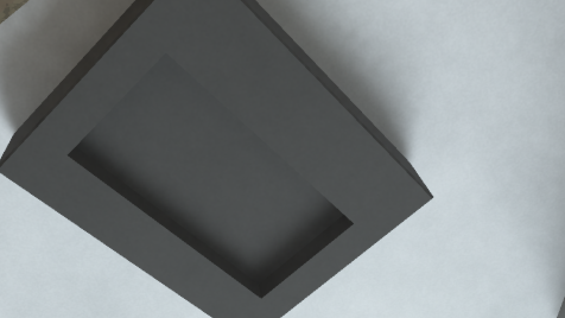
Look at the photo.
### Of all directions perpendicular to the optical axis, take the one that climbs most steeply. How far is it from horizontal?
29°.

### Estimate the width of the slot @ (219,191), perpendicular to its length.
3.2 centimeters.

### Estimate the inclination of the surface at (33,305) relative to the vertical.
90°.

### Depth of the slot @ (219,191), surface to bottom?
0.6 centimeters.

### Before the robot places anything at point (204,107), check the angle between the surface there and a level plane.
0°.

